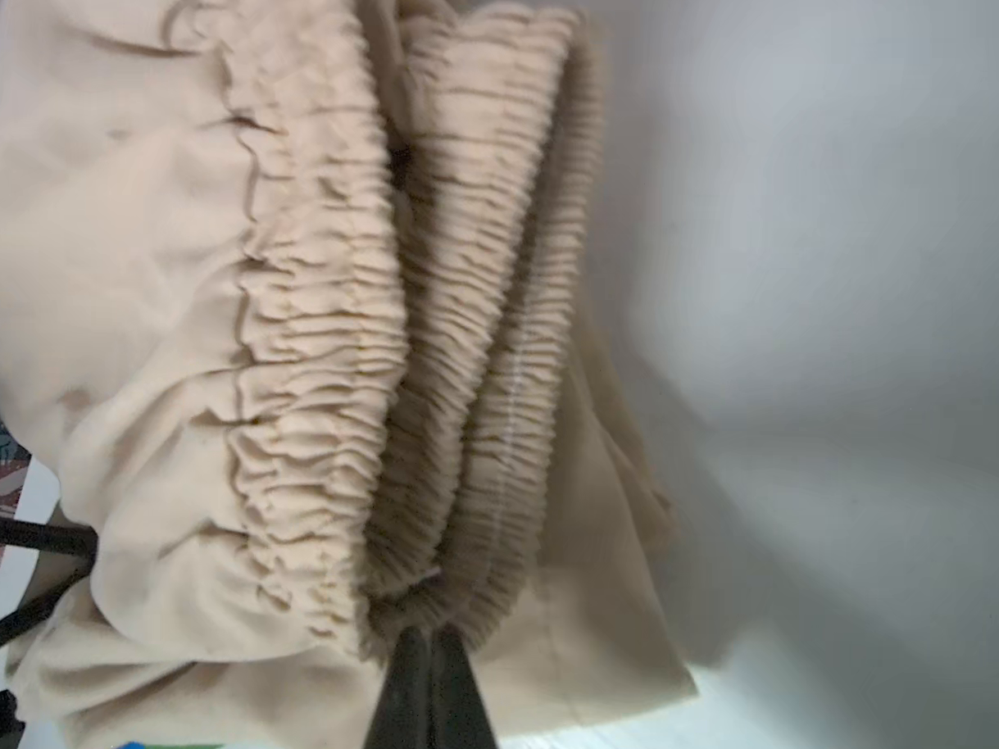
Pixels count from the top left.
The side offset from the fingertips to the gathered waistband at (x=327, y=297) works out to 0.017 m to the left.
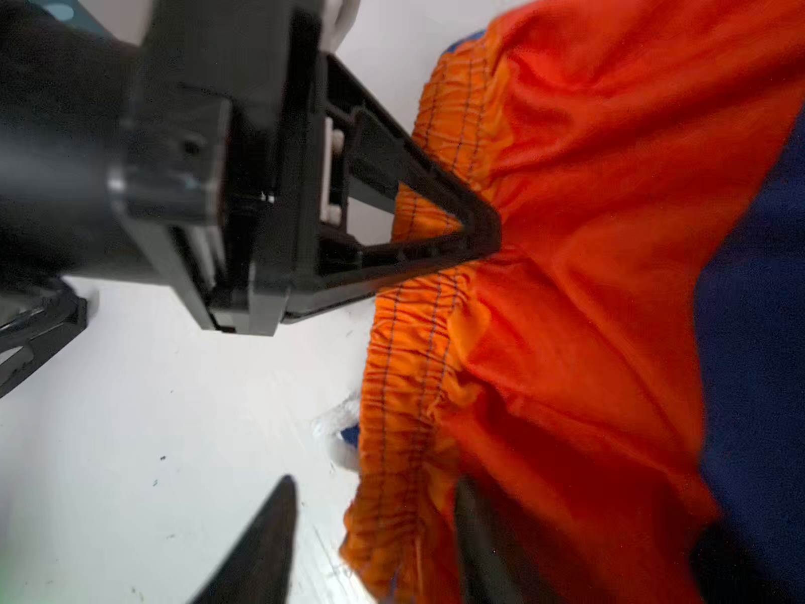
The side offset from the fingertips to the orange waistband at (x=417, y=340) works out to 0.015 m to the right.
